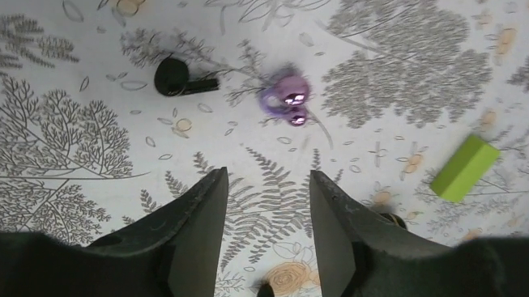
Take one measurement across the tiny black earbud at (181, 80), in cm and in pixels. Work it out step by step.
Real size ≈ 2.8 cm
Endpoints: (155, 72), (212, 91)
Size in pixels = sqrt((212 - 155)^2 + (91 - 72)^2) = 60 px
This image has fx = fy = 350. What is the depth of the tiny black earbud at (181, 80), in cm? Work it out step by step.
Distance from the camera = focal length * real size / size in pixels = 350 * 2.8 / 60 = 16.3 cm
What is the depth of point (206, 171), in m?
0.20
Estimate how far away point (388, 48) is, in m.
0.19
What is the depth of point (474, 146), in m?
0.25
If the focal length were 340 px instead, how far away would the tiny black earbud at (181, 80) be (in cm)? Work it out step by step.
Distance from the camera = focal length * real size / size in pixels = 340 * 2.8 / 60 = 15.9 cm
